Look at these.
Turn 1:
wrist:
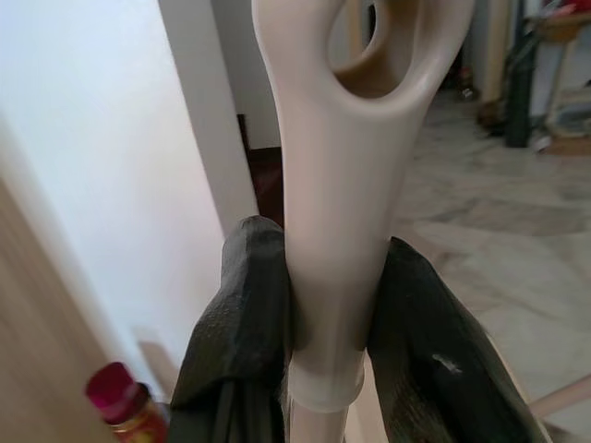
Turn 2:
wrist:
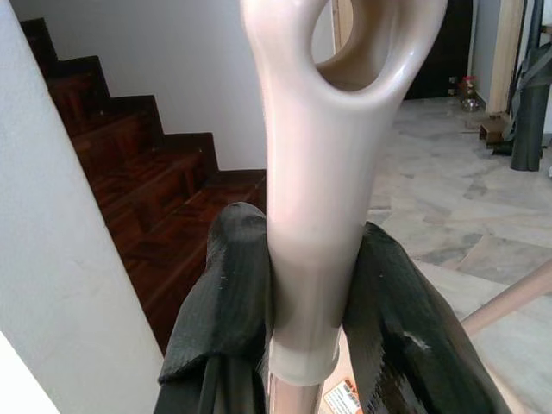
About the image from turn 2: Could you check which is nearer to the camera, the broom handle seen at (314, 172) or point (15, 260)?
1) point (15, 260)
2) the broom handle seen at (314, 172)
2)
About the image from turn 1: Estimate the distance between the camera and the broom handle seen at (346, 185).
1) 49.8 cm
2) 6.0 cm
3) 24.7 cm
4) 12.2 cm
2)
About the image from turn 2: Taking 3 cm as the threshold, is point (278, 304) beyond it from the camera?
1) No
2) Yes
2)
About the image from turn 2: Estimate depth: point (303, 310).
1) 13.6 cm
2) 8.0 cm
2)
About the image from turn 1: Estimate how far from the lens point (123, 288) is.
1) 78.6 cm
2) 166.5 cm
1)
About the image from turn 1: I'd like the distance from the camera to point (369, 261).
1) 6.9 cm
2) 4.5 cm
1)
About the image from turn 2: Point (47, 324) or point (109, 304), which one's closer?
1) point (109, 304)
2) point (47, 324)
2)
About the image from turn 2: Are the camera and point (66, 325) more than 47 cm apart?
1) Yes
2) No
2)
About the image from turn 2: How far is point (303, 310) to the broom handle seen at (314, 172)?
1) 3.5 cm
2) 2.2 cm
1)
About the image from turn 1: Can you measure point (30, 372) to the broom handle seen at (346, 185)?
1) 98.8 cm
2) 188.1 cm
1)
